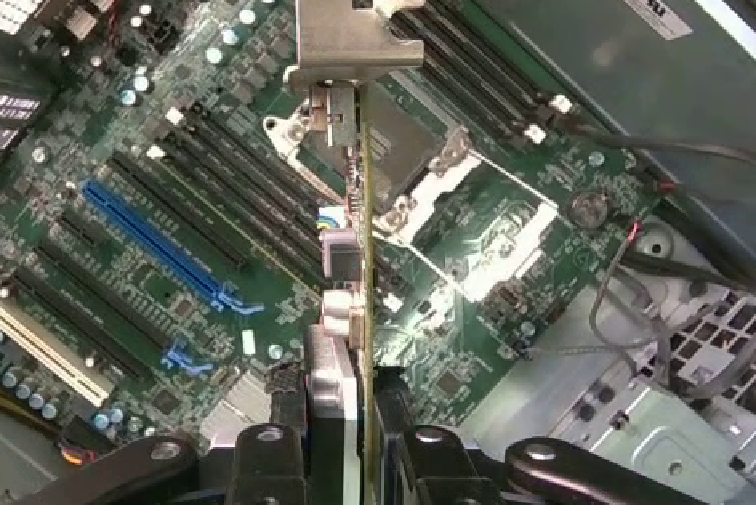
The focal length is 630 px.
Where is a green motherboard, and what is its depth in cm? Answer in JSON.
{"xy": [167, 106], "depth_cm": 33.2}
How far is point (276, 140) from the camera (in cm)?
33.5
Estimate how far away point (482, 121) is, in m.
0.336
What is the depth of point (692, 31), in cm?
22.3
